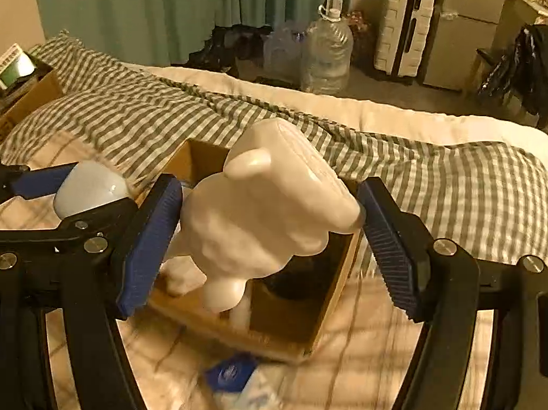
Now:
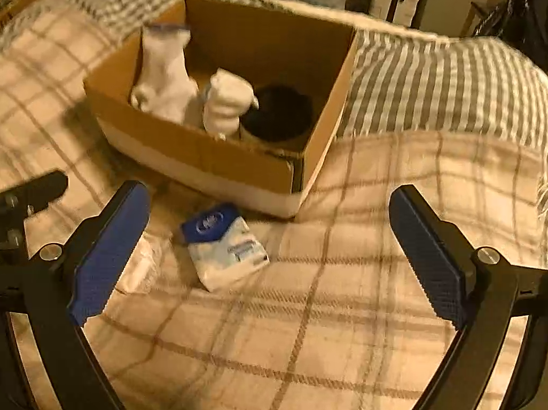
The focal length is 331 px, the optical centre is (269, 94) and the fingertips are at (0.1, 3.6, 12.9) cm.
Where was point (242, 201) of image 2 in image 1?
[256, 352]
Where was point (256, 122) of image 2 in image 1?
[267, 279]
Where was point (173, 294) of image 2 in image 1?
out of view
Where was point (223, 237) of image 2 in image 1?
[242, 391]
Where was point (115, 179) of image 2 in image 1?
[139, 322]
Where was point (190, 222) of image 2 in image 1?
[213, 370]
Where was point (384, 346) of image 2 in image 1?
out of view
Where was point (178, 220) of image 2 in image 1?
[201, 359]
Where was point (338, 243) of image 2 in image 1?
[342, 389]
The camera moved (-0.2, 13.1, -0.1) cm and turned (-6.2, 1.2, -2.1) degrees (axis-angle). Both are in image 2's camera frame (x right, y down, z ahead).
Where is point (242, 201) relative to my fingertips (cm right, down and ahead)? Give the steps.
In image 1: (256, 352)
Lens distortion: too large to triangulate
Depth by eye ≈ 27.2 cm
Right of the camera ≈ -2.4 cm
Down from the camera ≈ 9.2 cm
Offset = (right, down, depth) - fingertips = (-2.4, 9.2, 27.2) - (0.1, 3.6, 12.9) = (-2.5, 5.6, 14.3) cm
Between the fingers? no
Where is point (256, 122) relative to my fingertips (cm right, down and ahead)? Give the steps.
In image 1: (267, 279)
Lens distortion: too large to triangulate
Depth by eye ≈ 32.3 cm
Right of the camera = (x - centre x) * depth / focal length = (256 - 269) * 32.3 / 331 = -1.3 cm
Down from the camera = (y - centre y) * depth / focal length = (122 - 94) * 32.3 / 331 = 2.7 cm
Offset = (right, down, depth) - fingertips = (-1.3, 2.7, 32.3) - (0.1, 3.6, 12.9) = (-1.4, -0.9, 19.4) cm
Between the fingers? no
